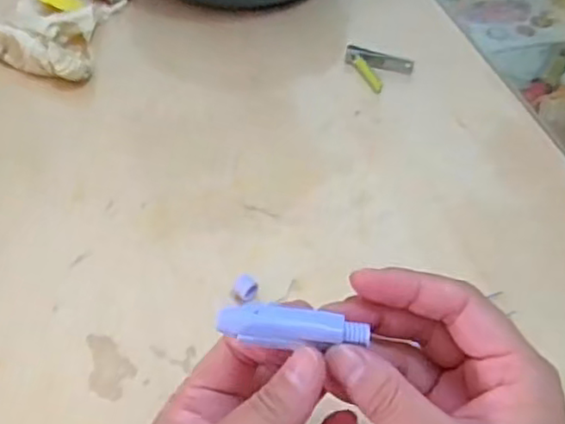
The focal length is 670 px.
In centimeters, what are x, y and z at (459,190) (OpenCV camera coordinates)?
(11.8, -1.4, 43.8)

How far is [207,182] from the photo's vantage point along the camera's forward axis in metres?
0.440

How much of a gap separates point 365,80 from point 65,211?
24.0cm

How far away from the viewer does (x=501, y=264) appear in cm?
40.0

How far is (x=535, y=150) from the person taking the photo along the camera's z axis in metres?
0.462

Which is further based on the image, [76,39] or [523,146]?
[76,39]

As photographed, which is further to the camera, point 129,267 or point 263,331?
point 129,267

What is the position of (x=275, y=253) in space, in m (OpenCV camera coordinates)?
(-0.004, 0.025, 0.404)

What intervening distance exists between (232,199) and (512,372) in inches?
9.44

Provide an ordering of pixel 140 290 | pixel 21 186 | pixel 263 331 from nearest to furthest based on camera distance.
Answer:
pixel 263 331
pixel 140 290
pixel 21 186

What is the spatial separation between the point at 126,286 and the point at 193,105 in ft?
0.547

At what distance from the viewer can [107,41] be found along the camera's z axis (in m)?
0.547

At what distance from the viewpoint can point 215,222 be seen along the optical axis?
41.8 centimetres

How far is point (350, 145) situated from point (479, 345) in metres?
0.248

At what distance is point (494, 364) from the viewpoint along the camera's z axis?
0.233 meters

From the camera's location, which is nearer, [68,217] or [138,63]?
[68,217]

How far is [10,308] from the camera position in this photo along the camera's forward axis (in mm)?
374

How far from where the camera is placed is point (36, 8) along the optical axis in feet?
1.806

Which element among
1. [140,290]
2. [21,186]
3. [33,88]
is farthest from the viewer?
[33,88]

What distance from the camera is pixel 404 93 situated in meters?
0.503

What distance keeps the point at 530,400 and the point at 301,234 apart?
20.8 cm

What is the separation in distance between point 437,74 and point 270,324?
34.3 cm

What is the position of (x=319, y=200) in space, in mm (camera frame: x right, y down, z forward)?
(24, -8, 430)
